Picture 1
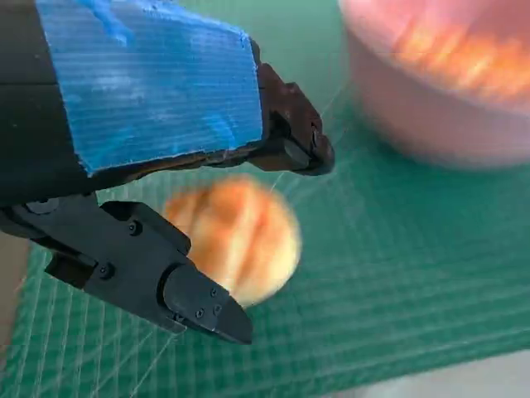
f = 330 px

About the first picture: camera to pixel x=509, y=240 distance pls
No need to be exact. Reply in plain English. It's roughly 0.21m from the lens.
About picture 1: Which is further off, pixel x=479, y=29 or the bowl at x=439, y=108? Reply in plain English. That's pixel x=479, y=29.
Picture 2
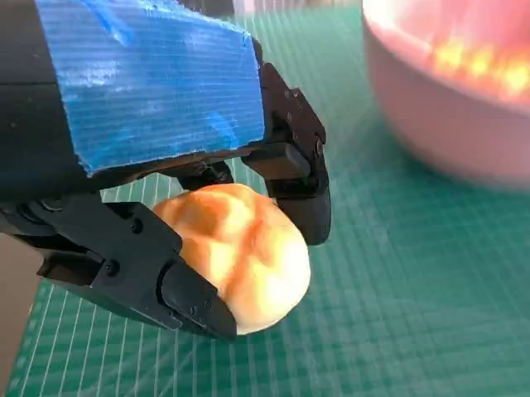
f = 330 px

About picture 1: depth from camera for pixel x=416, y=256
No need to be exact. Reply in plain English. Maybe 0.20m.
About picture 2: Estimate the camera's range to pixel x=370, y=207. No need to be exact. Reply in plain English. Approximately 0.21m.
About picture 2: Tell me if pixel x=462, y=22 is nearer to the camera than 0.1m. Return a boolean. False
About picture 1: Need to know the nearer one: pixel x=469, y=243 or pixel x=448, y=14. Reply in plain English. It's pixel x=469, y=243.
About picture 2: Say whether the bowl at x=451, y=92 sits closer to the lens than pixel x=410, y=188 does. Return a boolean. True
